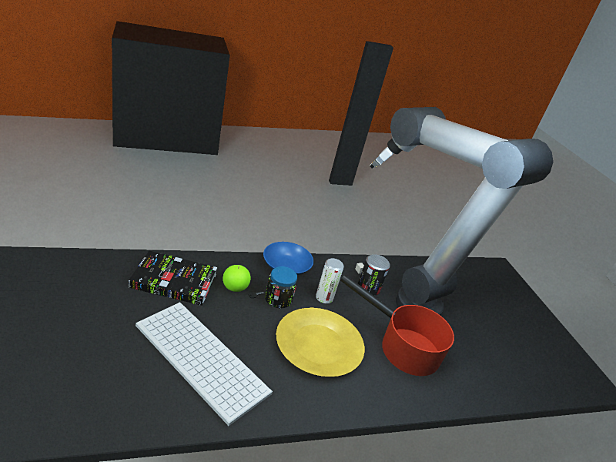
Estimate depth: the jar at (281, 287). I need it in m.

It's 1.34 meters away.

Depth of the spot at pixel (298, 260) from the viewer in m?

The camera is 1.58 meters from the spot at pixel (298, 260).

What depth does the camera see the keyboard at (205, 362) at in m?

Roughly 1.16 meters from the viewpoint.

Estimate depth: the can at (374, 273). I need it in m.

Estimated at 1.47 meters.

Is the book at (173, 278) in excess of 3 meters from the lens? Write 1 for yes and 0 for no.

0

Report the depth value at the spot at pixel (236, 395). I need it in m.

1.11 meters.

Could you estimate how much farther the spot at pixel (400, 272) is from the camera than the spot at pixel (498, 194) in m?

The spot at pixel (400, 272) is farther by 0.47 meters.

